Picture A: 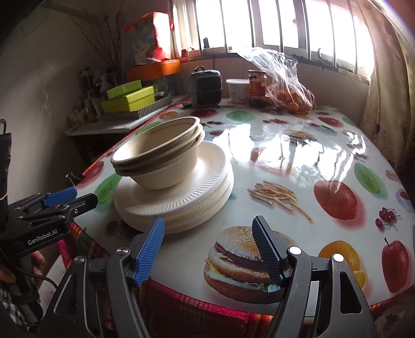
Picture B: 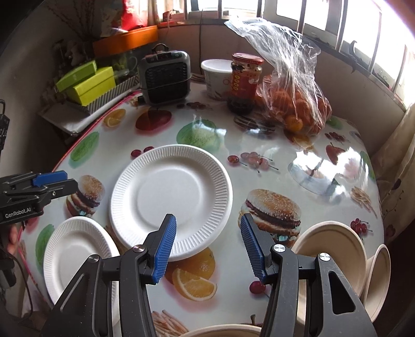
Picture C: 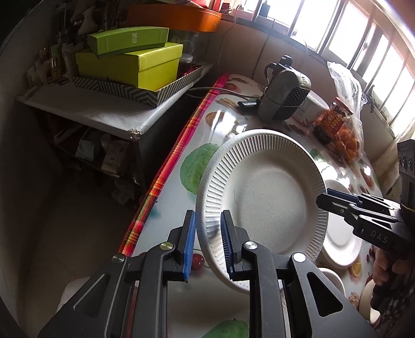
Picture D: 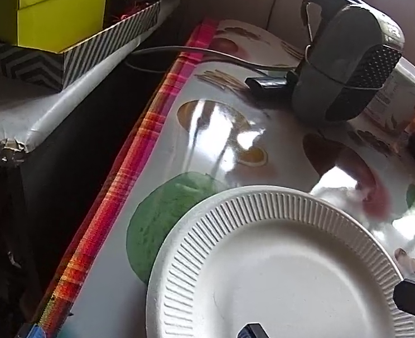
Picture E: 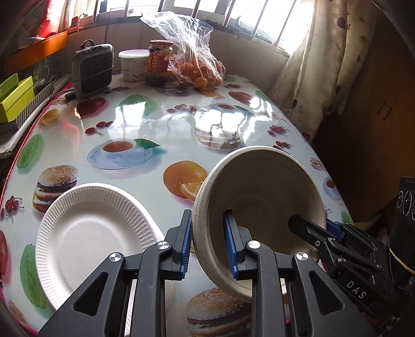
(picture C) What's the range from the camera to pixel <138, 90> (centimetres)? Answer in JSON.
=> {"answer_cm": 25.5}
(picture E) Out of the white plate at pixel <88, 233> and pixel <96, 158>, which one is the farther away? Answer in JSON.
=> {"answer": "pixel <96, 158>"}
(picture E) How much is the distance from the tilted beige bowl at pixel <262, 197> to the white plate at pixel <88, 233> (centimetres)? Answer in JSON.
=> {"answer_cm": 19.9}
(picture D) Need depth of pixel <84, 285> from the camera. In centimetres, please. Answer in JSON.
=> {"answer_cm": 15.0}
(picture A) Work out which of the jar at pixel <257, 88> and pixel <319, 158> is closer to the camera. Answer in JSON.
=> {"answer": "pixel <319, 158>"}
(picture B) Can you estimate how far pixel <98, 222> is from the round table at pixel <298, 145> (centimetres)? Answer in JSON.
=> {"answer_cm": 39.1}
